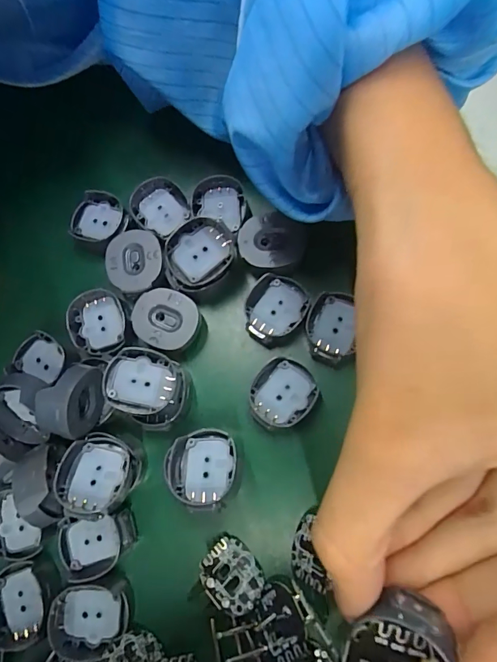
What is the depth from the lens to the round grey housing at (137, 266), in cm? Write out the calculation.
Opposite edges: (134, 229), (134, 295)
Physical size across the view ~ 2.8 cm
Size in the image = 295 - 229 = 66 px
Focal length ~ 410 px
Depth = focal length * physical size / size in the image = 410 * 2.8 / 66 = 17.4 cm
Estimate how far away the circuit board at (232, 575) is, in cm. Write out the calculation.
Opposite edges: (209, 550), (253, 608)
Physical size across the view ~ 2.7 cm
Size in the image = sqrt((253 - 209)**2 + (608 - 550)**2) = 73 px
Depth = focal length * physical size / size in the image = 410 * 2.7 / 73 = 15.2 cm
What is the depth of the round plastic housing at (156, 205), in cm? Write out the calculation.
Opposite edges: (139, 184), (178, 228)
Physical size across the view ~ 2.7 cm
Size in the image = sqrt((178 - 139)**2 + (228 - 184)**2) = 59 px
Depth = focal length * physical size / size in the image = 410 * 2.7 / 59 = 18.8 cm
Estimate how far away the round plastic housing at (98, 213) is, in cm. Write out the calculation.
Opposite edges: (71, 219), (127, 218)
Physical size across the view ~ 2.6 cm
Size in the image = sqrt((127 - 71)**2 + (219 - 218)**2) = 56 px
Depth = focal length * physical size / size in the image = 410 * 2.6 / 56 = 19.0 cm
